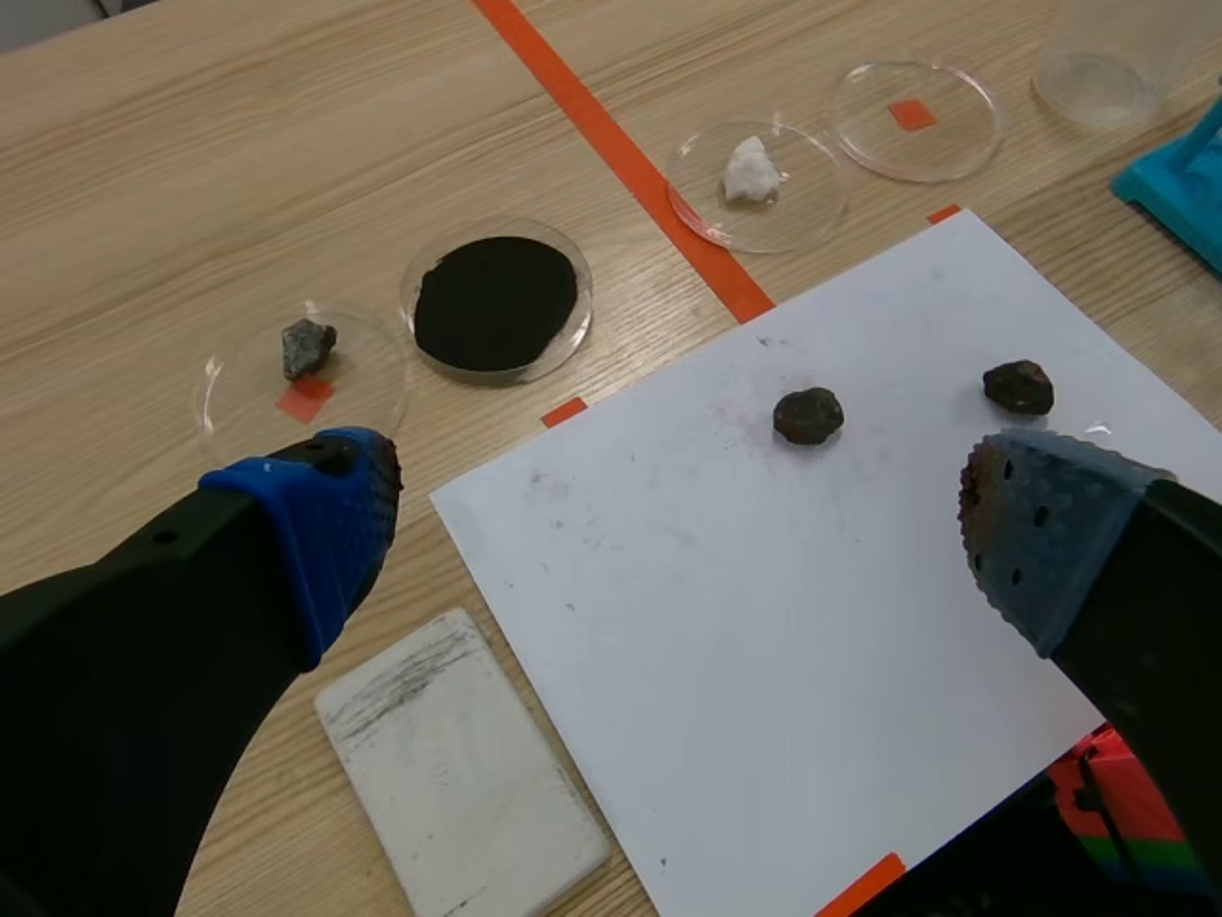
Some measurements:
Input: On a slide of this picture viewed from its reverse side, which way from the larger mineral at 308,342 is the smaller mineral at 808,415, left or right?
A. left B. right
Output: A
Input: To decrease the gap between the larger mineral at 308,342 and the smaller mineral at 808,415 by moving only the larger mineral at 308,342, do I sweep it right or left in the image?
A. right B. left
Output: A
